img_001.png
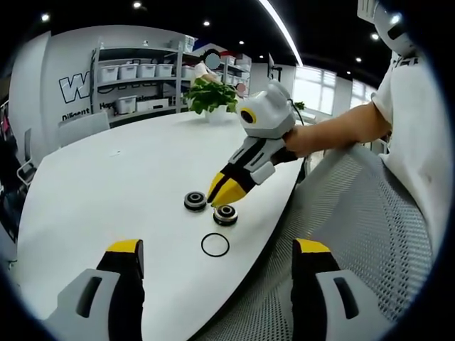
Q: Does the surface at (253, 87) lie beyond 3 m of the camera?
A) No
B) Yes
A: B
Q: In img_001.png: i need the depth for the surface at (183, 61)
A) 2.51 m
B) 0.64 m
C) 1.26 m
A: A
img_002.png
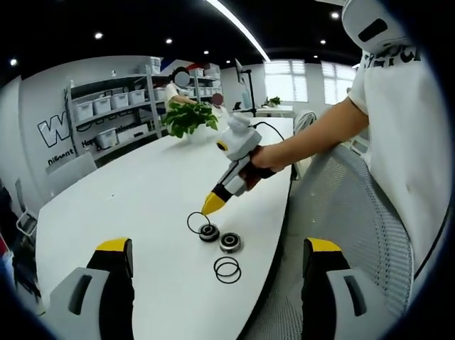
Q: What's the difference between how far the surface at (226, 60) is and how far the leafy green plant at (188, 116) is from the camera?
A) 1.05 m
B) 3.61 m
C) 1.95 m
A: B
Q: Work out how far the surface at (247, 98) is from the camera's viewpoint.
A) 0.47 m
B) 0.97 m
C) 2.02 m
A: C
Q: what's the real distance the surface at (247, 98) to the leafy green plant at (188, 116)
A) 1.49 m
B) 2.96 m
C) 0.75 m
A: A
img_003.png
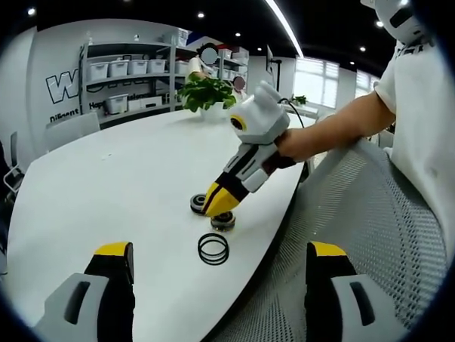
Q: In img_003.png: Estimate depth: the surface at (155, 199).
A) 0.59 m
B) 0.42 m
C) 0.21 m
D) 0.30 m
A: D
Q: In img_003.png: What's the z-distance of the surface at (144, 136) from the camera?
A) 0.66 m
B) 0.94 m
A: A
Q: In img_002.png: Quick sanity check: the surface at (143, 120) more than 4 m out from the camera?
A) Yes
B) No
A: B
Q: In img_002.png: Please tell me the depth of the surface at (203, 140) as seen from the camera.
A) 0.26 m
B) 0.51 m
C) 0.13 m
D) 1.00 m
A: D
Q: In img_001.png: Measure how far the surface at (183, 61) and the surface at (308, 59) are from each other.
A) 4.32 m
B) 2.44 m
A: A
